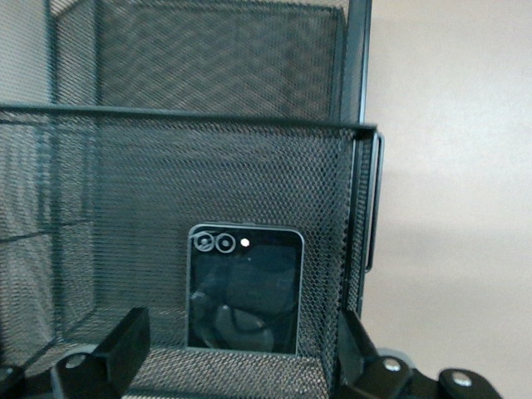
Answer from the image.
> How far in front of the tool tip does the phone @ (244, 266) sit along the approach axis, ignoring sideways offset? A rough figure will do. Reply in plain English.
Projected onto the approach axis, the distance from the fingertips to the phone @ (244, 266) comes to 4 cm.
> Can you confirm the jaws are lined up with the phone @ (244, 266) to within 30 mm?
yes
